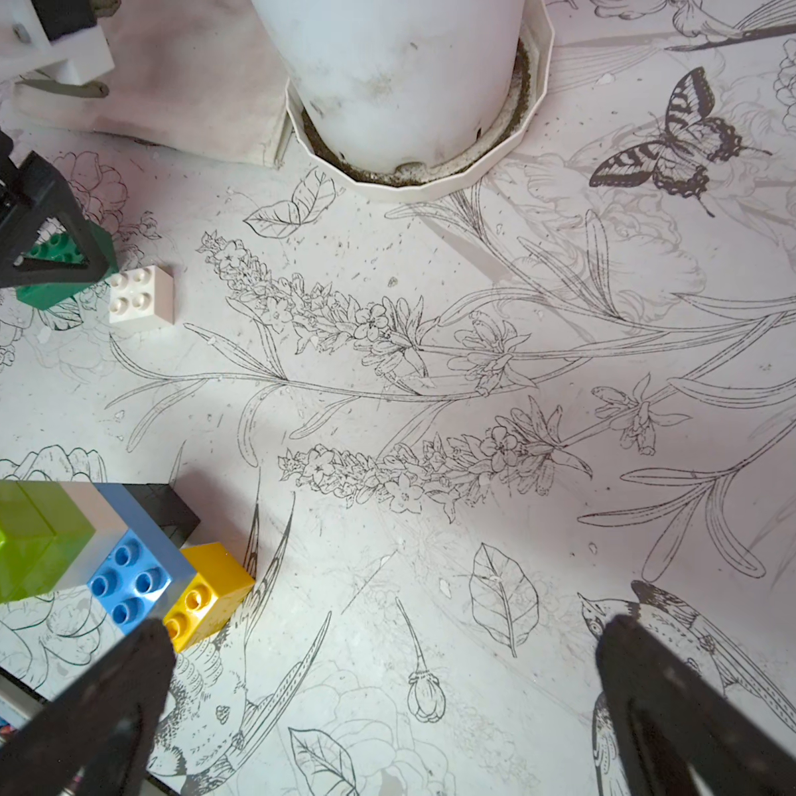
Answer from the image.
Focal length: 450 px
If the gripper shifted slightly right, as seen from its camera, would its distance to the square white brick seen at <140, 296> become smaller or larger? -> larger
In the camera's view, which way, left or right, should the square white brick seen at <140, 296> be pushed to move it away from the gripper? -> left
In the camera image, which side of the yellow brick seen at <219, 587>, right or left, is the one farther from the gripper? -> left
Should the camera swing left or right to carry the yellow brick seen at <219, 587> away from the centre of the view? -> right
